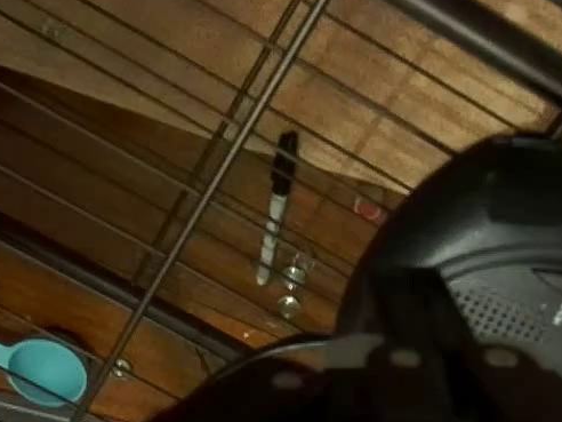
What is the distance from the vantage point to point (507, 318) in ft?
0.82

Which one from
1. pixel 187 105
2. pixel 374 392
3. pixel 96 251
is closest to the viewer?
pixel 374 392

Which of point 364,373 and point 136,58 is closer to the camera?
point 364,373

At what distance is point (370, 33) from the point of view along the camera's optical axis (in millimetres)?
564

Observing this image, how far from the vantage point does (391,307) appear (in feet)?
0.49

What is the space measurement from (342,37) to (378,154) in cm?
8.9

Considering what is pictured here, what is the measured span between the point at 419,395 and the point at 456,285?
13.4cm

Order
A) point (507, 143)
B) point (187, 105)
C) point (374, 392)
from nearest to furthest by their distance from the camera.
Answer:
point (374, 392), point (507, 143), point (187, 105)

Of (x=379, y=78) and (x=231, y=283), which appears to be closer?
(x=379, y=78)

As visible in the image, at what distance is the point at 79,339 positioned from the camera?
717 millimetres

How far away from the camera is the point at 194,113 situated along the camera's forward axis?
61.1 centimetres

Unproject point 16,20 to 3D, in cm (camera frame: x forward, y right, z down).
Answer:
(58.7, -18.6, -13.4)

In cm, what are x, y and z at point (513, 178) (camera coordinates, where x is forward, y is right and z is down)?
(24.1, 6.6, -0.9)

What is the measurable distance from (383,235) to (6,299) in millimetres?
526

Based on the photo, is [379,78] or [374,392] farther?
[379,78]

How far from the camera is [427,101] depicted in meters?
0.58

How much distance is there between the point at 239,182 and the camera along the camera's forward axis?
642 millimetres

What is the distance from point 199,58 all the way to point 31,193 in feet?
0.59

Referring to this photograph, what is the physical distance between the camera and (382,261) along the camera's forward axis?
0.26 m

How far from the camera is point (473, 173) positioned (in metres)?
0.24

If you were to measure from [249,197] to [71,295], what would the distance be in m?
0.18

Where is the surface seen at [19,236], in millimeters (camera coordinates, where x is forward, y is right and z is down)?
(519, -164, 16)
